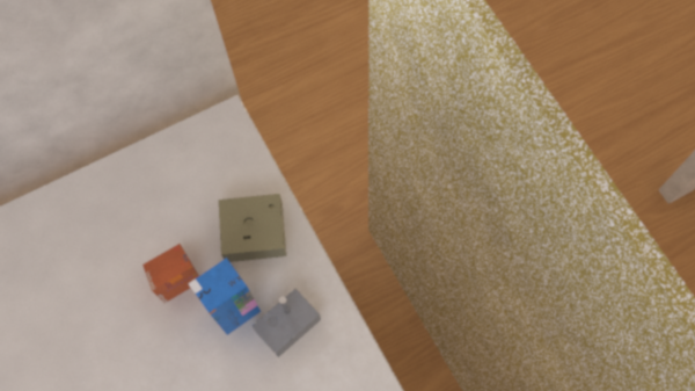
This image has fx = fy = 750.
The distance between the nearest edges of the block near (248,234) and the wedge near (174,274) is 40mm.
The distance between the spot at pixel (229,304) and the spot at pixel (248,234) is 136mm.
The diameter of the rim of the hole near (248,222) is 14mm.
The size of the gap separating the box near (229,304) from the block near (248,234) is 36mm.
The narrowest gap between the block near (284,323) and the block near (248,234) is 57mm.
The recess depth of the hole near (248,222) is 6mm.
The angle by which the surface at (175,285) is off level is 90 degrees.
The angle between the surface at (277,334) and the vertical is 90 degrees.
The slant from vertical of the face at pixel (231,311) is 0 degrees.
